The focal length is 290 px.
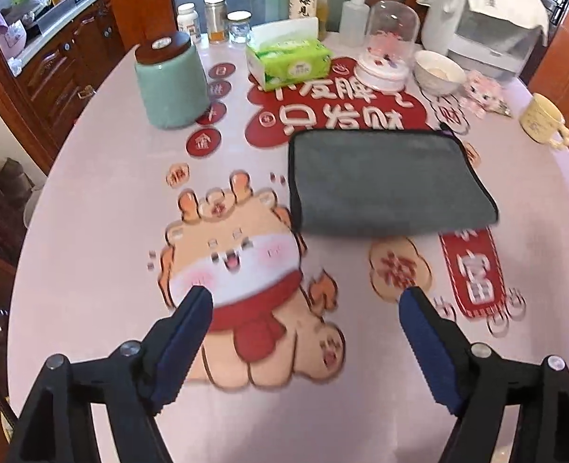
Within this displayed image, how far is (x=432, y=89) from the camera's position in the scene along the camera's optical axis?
463 mm

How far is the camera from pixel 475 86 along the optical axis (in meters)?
0.429

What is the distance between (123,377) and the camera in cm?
6.5

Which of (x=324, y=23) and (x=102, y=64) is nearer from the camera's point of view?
(x=324, y=23)

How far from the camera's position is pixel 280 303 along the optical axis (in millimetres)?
312

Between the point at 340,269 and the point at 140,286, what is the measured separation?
24.0 centimetres

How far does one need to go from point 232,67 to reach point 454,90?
0.471m

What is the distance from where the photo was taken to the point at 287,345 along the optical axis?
0.954ft

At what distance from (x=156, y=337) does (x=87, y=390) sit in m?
0.031

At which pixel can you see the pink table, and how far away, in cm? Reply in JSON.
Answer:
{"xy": [107, 179], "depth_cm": 38.8}

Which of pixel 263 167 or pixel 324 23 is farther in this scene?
pixel 324 23

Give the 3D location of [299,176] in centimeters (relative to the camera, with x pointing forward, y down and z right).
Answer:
(36.5, -6.9, 1.9)

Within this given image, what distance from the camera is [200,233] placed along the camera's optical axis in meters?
0.349

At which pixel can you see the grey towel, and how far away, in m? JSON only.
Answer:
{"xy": [384, 183], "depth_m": 0.367}

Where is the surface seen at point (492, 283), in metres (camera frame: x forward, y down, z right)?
(0.314, 0.075, 0.278)

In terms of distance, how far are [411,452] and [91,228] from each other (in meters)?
0.499

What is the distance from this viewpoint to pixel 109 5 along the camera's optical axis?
116.8 cm

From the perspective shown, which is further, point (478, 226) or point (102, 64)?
point (102, 64)

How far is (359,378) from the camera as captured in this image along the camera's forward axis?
0.273 m
